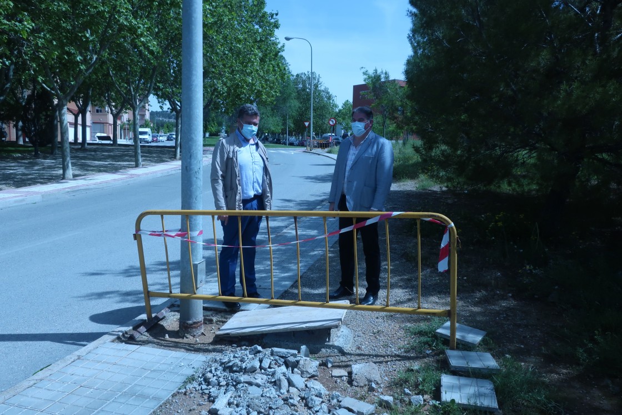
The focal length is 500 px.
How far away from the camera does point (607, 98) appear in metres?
5.26

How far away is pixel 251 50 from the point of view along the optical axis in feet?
102

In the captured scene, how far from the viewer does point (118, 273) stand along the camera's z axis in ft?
21.2

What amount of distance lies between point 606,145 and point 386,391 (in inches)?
171

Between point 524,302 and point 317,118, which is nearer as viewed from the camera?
point 524,302

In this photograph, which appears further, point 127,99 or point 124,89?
point 124,89

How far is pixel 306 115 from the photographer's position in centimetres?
7612

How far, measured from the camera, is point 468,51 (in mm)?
7625

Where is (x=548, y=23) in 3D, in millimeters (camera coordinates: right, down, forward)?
(3025, -2344, 6395)

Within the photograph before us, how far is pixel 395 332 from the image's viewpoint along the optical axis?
4.43 metres

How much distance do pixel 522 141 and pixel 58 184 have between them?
14.5m

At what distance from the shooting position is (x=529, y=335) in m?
4.32

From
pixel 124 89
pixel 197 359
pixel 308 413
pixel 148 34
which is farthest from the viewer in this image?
pixel 124 89

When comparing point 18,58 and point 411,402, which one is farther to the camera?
point 18,58

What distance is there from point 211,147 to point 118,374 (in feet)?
151

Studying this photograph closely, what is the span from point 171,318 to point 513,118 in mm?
5225

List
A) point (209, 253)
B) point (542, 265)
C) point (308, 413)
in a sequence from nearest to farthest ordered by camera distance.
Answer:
1. point (308, 413)
2. point (542, 265)
3. point (209, 253)

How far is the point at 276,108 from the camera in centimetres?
6931

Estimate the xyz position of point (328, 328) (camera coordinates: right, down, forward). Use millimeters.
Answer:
(144, 993, 4145)

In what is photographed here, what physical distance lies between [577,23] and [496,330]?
4.29 meters

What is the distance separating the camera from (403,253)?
23.4ft

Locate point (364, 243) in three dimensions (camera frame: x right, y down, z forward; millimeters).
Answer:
(526, 352, 4984)

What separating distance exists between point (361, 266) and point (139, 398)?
3.68m
